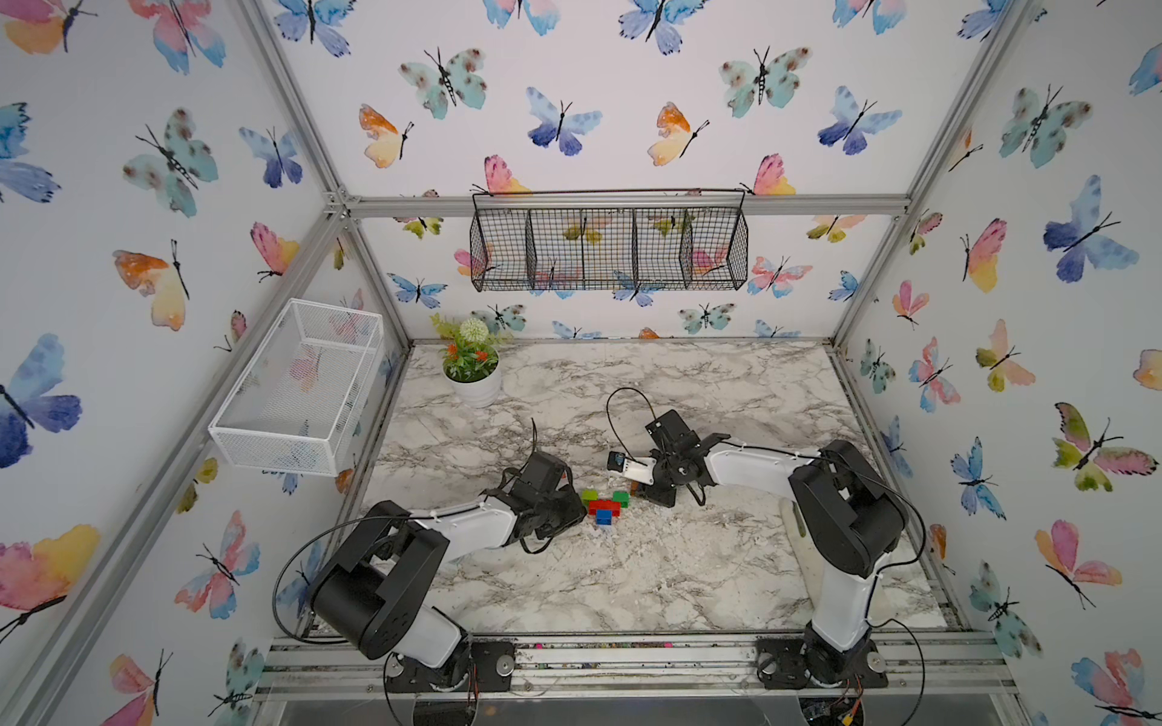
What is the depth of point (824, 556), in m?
0.539
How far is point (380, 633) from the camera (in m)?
0.430
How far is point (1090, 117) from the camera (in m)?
0.620
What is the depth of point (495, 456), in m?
1.013
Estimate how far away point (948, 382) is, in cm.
88.3
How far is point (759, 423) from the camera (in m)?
1.071
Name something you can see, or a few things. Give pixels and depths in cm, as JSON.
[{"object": "white flower pot", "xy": [477, 392], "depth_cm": 104.6}, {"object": "black wire basket", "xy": [615, 238], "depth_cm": 99.0}, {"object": "white mesh basket", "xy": [305, 389], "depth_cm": 88.4}, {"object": "green artificial plant", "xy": [470, 353], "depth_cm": 98.8}, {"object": "aluminium base rail", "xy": [929, 663], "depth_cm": 77.0}]
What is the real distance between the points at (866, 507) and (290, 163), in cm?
107.4
